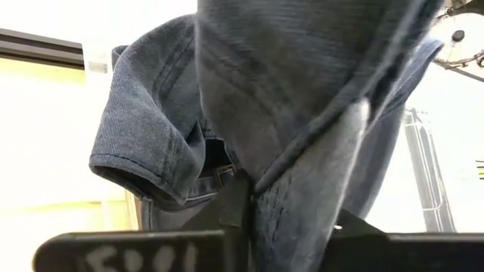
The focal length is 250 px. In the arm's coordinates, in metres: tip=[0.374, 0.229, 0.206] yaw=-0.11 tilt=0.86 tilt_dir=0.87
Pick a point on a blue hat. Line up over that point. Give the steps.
Blue hat: at (302, 204)
Spot straight below the gripper: (156, 205)
Offset right in the picture ≈ -0.021 m, ignoring height (the point only appears right of the landing spot because of the viewpoint)
Offset up in the picture ≈ -0.013 m
Picture right, in the arm's axes = (cos(yaw), sin(yaw)) = (cos(-0.11), sin(-0.11)) = (0.994, -0.110)
Picture up, in the arm's axes = (-sin(yaw), cos(yaw)) = (0.110, 0.994)
Move = offset right × picture right + offset up × picture up = -0.021 × (0.994, -0.110) + (-0.013) × (0.110, 0.994) = (-0.022, -0.011) m
New position = tip + move = (0.374, 0.229) + (-0.022, -0.011) = (0.352, 0.218) m
Distance to move = √((-0.022)² + (-0.011)²) = 0.025 m
Lined up to begin with (within 0.02 m)? 0.025 ≥ 0.02, so no
